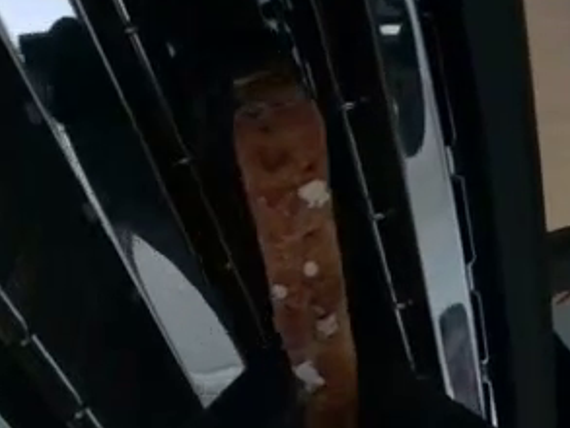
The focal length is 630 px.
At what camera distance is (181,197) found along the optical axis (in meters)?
0.107

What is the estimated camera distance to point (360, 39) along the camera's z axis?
0.099m

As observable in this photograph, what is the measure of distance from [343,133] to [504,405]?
86 millimetres

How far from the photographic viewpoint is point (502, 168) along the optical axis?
11.7 centimetres

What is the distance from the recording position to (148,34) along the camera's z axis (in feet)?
0.302

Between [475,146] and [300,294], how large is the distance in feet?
0.165

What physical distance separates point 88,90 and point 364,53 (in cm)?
4.2

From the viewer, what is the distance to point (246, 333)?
5.06 inches

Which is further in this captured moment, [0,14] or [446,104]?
[446,104]

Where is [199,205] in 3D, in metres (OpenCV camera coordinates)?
(-0.015, -0.001, 0.109)

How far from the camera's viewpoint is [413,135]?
0.108m

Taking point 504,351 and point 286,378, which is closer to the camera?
point 286,378

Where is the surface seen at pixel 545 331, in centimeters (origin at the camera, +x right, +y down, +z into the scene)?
(5.9, 2.7, 14.2)

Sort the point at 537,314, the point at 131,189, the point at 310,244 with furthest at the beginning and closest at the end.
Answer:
the point at 537,314
the point at 131,189
the point at 310,244

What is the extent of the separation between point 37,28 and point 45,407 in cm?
8.5

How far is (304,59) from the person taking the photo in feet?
0.330

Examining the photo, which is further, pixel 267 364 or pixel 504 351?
pixel 504 351

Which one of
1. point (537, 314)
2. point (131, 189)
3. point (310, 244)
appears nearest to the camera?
point (310, 244)

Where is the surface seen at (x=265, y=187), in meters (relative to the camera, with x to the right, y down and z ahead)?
(-0.002, -0.003, 0.076)

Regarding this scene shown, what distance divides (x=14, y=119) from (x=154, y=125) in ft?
0.075

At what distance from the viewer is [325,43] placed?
0.326 feet

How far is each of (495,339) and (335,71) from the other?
7.5cm

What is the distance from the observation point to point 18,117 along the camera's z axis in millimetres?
100
